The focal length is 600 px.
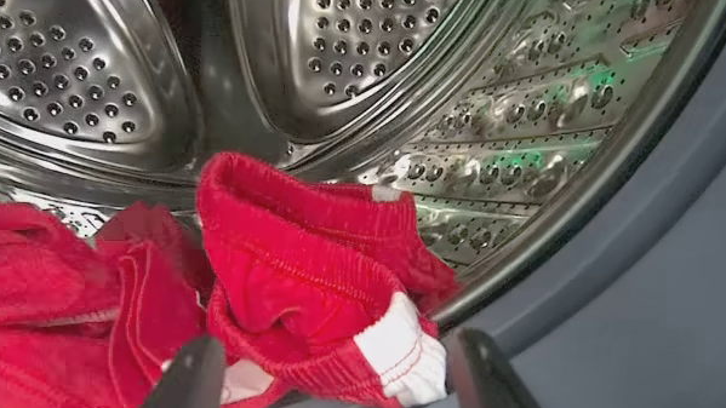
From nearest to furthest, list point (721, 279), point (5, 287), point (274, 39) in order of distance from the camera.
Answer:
point (721, 279)
point (5, 287)
point (274, 39)

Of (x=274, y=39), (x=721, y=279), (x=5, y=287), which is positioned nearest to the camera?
(x=721, y=279)

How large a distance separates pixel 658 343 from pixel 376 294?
0.07 m

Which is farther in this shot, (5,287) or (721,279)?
(5,287)

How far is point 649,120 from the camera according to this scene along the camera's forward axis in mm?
151

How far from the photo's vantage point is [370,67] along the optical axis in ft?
1.32

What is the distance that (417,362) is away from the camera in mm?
160

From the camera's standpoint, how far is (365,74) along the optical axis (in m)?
0.41

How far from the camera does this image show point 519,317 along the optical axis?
0.17 metres

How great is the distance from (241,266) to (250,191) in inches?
1.21

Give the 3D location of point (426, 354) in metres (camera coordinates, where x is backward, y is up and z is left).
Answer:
(-0.161, -0.042, -0.017)

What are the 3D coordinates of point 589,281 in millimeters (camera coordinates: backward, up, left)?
(-152, -20, -58)

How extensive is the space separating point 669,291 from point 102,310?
15.2 centimetres

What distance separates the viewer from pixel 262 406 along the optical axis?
0.579ft

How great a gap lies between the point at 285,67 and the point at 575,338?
0.921ft

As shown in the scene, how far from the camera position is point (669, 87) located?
146mm

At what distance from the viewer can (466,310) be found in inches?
7.21

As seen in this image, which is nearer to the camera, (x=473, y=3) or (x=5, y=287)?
(x=5, y=287)

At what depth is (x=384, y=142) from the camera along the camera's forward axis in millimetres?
410

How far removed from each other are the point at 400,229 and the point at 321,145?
22.1 cm

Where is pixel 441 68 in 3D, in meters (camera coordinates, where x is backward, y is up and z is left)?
(-0.405, 0.090, -0.052)

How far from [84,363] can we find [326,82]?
0.27 metres

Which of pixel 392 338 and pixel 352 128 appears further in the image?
pixel 352 128
